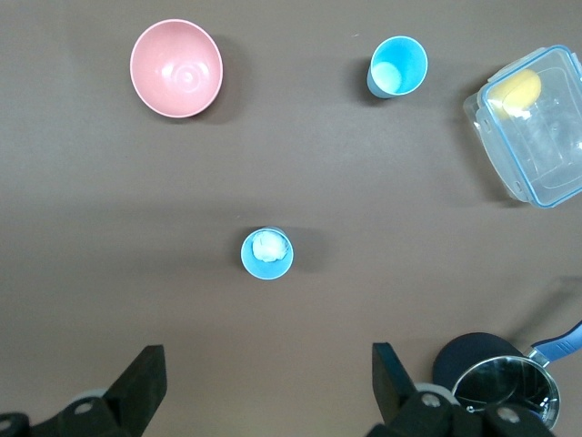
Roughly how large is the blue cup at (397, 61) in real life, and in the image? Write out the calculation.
Real size ≈ 8.6 cm
Edge pixels: (397, 36), (397, 96)
Size in the image = 96 - 36 = 60 px
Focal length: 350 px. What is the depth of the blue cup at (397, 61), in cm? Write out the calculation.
Distance from the camera = focal length · real size / size in the image = 350 · 8.6 / 60 = 50.2 cm
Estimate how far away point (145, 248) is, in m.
0.600
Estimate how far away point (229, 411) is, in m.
0.648
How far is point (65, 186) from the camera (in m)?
0.585
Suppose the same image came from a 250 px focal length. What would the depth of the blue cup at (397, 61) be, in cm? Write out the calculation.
Distance from the camera = focal length · real size / size in the image = 250 · 8.6 / 60 = 35.8 cm
